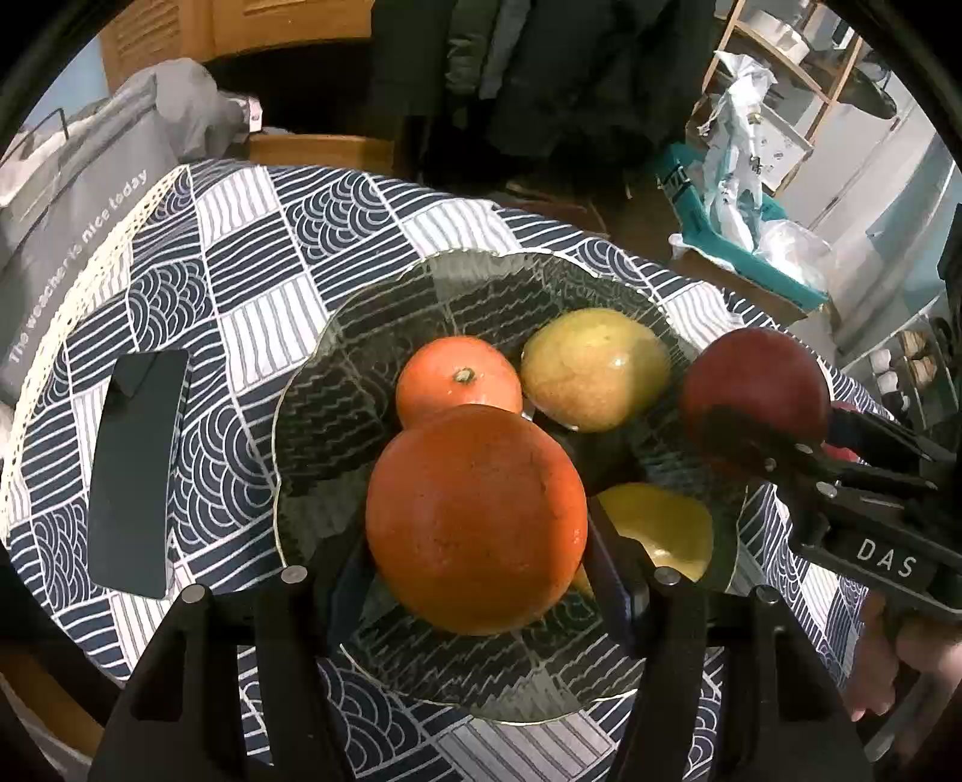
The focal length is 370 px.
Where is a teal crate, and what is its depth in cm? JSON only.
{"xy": [699, 234], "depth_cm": 39.9}
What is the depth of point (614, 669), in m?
0.162
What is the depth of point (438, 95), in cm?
36.7
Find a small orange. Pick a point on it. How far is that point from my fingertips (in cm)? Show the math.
Where the fingertips would meet: at (478, 501), depth ~ 13.1 cm
Small orange: at (456, 370), depth ~ 16.6 cm
Forward = object depth - fingertip depth = 16.6 - 13.1 = 3.5 cm
Right of the fingertips ~ -1.0 cm
Down from the fingertips ~ -5.0 cm
Distance = sqrt(forward**2 + right**2 + down**2) = sqrt(3.5**2 + (-1.0)**2 + (-5.0)**2) = 6.2 cm
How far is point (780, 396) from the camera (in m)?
0.106
